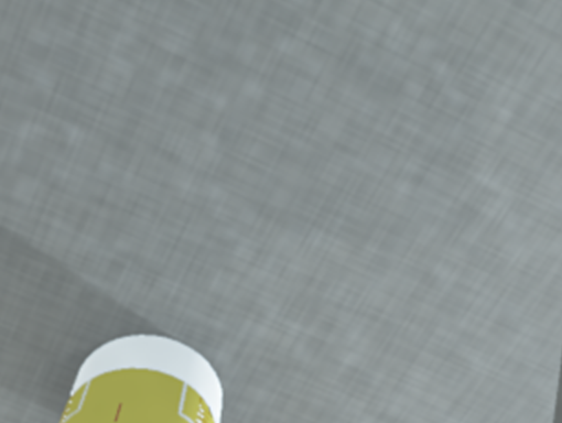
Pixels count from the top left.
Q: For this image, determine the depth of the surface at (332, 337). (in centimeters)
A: 24.3 centimeters.
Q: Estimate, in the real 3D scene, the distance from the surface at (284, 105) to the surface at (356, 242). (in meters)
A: 0.045 meters.
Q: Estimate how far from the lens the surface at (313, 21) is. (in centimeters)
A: 20.0 centimeters.
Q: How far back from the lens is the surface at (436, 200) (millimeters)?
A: 222 millimeters.
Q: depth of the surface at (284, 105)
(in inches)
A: 8.3 inches.
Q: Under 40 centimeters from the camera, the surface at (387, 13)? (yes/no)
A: Yes.
